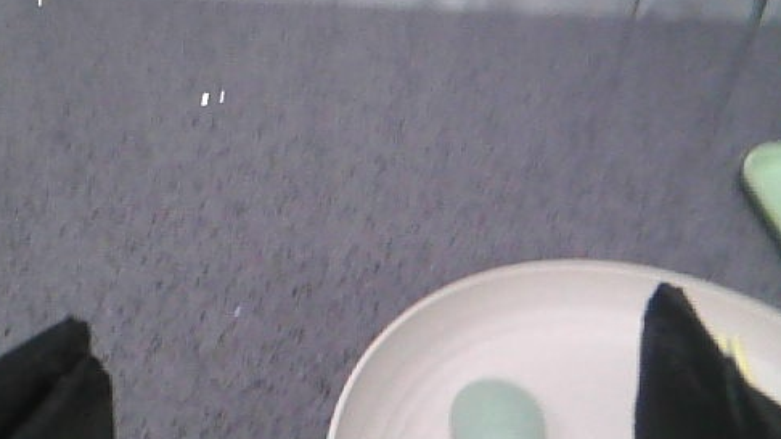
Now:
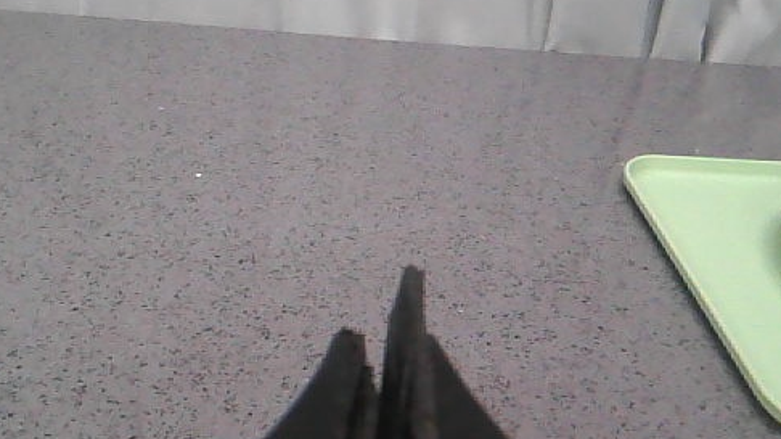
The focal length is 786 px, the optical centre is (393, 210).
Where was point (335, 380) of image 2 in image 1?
on the gripper
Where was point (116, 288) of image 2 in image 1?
[152, 330]
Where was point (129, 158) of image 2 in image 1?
[169, 162]
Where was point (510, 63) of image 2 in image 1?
[596, 33]
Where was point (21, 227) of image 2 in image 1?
[47, 252]
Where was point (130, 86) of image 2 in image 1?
[172, 74]
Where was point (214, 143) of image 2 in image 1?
[264, 142]
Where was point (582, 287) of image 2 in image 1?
hidden
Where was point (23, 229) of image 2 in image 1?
[49, 254]
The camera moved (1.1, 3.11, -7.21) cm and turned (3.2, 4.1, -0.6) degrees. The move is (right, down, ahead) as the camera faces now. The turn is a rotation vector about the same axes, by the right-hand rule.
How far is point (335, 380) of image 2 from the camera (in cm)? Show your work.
Same point in image 1: it moves with the camera, so can't triangulate
Depth ≈ 10.5 cm
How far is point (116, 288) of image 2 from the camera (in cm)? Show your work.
Same point in image 1: (152, 330)
Lens distortion: small
Corrected for the turn = (152, 330) rotated by (-3.2, -4.1, 0.6) degrees = (85, 376)
Parallax in y = 376 − 288 = 88 px
Pixels from centre = 376 − 210 = 166 px
Depth = (focal length × move down − pixels from centre × move ahead) ÷ parallax = (786 × 3.11 − 166 × (-7.21)) ÷ 88 = (2444.46 − (-1196.86)) ÷ 88 = 3641.32 ÷ 88 = 41.4 cm
